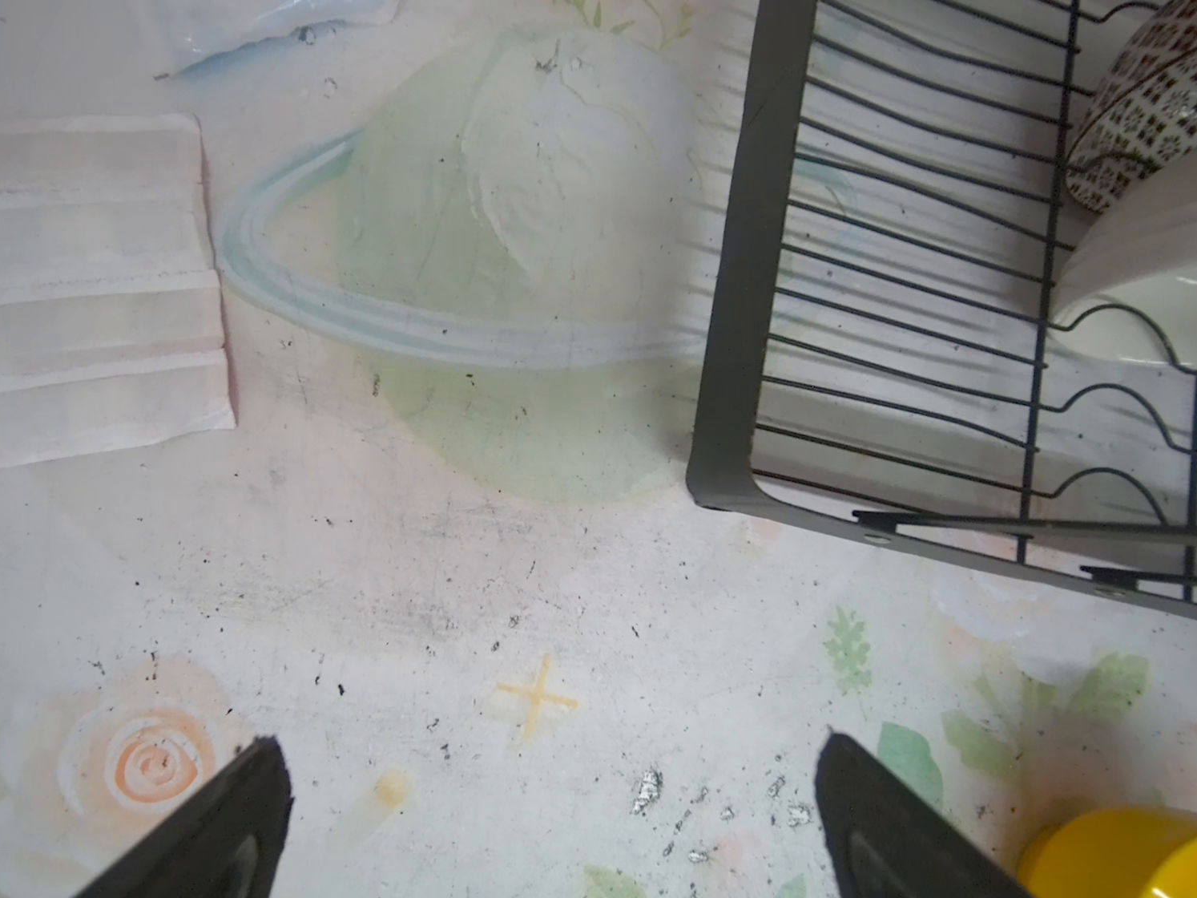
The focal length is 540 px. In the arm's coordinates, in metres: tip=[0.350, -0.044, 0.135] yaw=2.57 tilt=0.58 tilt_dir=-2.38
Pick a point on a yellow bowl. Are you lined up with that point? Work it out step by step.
Yellow bowl: at (1143, 890)
Spot straight below the gripper: (503, 632)
Offset right in the image ≈ 0.223 m
Offset up in the image ≈ -0.082 m
Image right, in the arm's axes = (cos(yaw), sin(yaw)) = (cos(2.57), sin(2.57)) = (-0.841, 0.541)
Image up, in the arm's axes = (-sin(yaw), cos(yaw)) = (-0.541, -0.841)
Move = offset right × image right + offset up × image up = 0.223 × (-0.841, 0.541) + (-0.082) × (-0.541, -0.841) = (-0.143, 0.190) m
New position = tip + move = (0.350, -0.044) + (-0.143, 0.190) = (0.207, 0.146) m
Distance to move = √((-0.143)² + 0.190²) = 0.238 m
Lined up (within 0.02 m)? 0.238 ≥ 0.02, so no
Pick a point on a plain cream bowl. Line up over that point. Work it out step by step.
Plain cream bowl: at (1164, 252)
Spot straight below the gripper: (503, 632)
Offset right in the image ≈ 0.223 m
Offset up in the image ≈ 0.126 m
Image right, in the arm's axes = (cos(yaw), sin(yaw)) = (cos(2.57), sin(2.57)) = (-0.841, 0.541)
Image up, in the arm's axes = (-sin(yaw), cos(yaw)) = (-0.541, -0.841)
Move = offset right × image right + offset up × image up = 0.223 × (-0.841, 0.541) + 0.126 × (-0.541, -0.841) = (-0.256, 0.015) m
New position = tip + move = (0.350, -0.044) + (-0.256, 0.015) = (0.094, -0.029) m
Distance to move = √((-0.256)² + 0.015²) = 0.256 m
Lined up already (within 0.02 m)? 0.256 ≥ 0.02, so no
